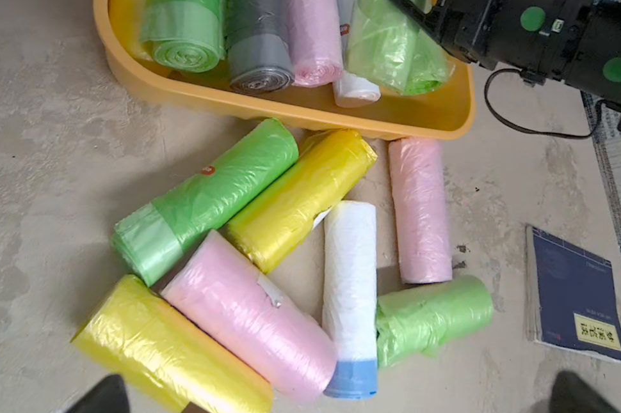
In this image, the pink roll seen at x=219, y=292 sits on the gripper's left.
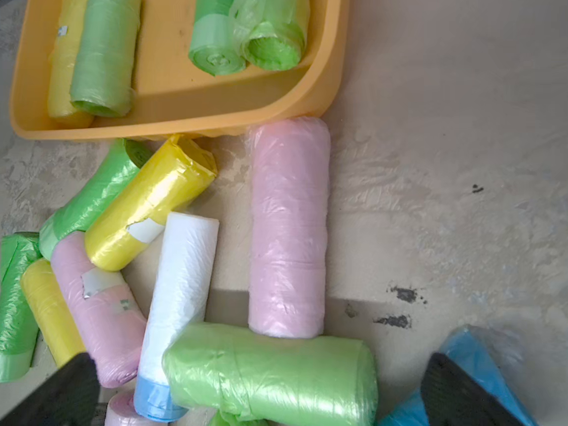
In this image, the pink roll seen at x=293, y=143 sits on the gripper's right.
